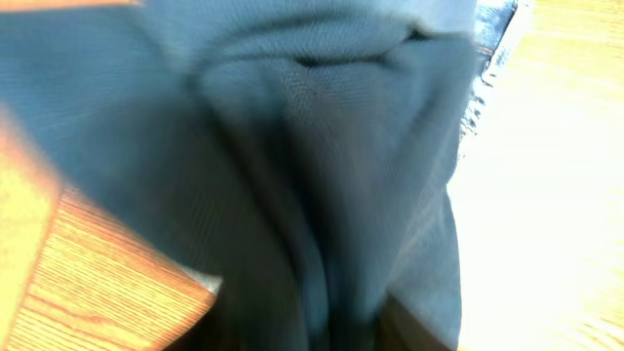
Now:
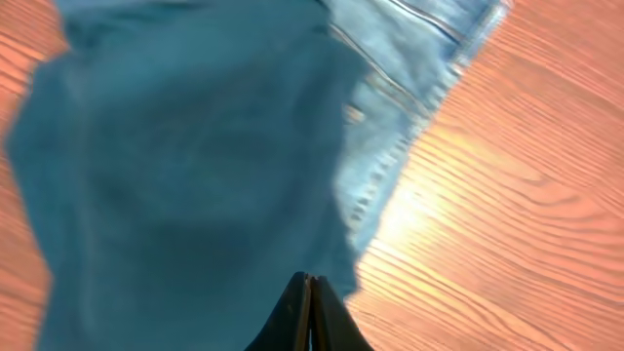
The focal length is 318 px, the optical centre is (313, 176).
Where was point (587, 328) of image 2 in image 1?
out of view
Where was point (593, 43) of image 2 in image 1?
out of view
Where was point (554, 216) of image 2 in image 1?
out of view
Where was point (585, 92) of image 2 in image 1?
out of view
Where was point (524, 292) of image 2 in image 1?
out of view
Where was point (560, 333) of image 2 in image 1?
out of view
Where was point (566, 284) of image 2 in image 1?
out of view
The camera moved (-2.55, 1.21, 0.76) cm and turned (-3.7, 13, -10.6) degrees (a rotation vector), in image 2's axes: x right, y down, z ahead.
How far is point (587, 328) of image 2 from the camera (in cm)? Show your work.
Same point in image 1: out of view, so can't triangulate
Depth by eye ≈ 28.0 cm
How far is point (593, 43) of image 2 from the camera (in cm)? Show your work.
Same point in image 1: out of view, so can't triangulate
Depth by eye ≈ 28.7 cm
